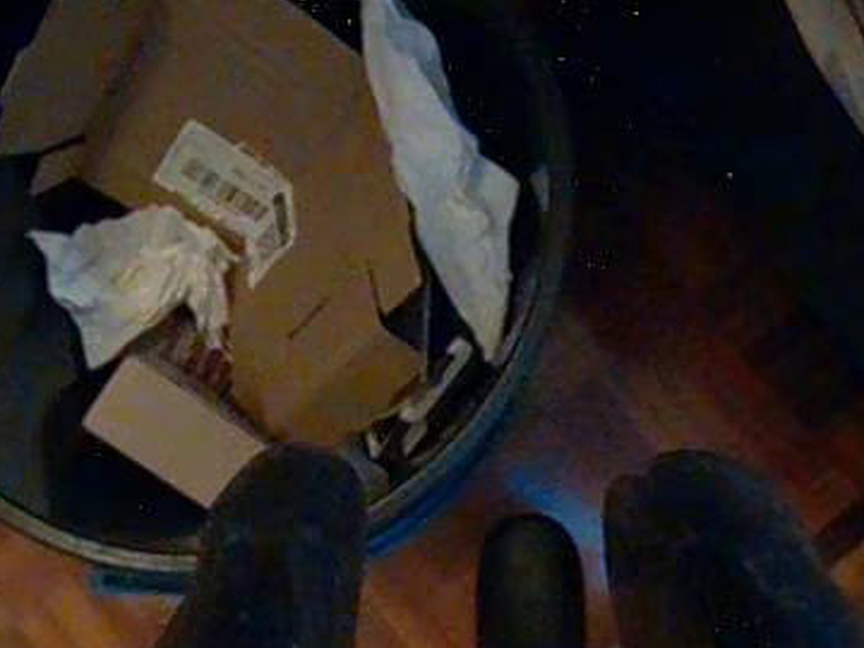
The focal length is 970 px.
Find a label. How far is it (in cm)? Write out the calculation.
Pixel: (234, 188)
Opposite edges: (179, 135), (284, 251)
Size in the image = sqrt((284 - 179)**2 + (251 - 135)**2) = 156 px
True size ~ 7.2 cm
Depth = focal length * true size / size in the image = 970 * 7.2 / 156 = 44.8 cm
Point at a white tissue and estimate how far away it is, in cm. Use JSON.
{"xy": [464, 200], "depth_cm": 36.9}
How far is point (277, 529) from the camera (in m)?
0.078
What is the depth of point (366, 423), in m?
0.427
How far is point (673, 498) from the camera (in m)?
0.088
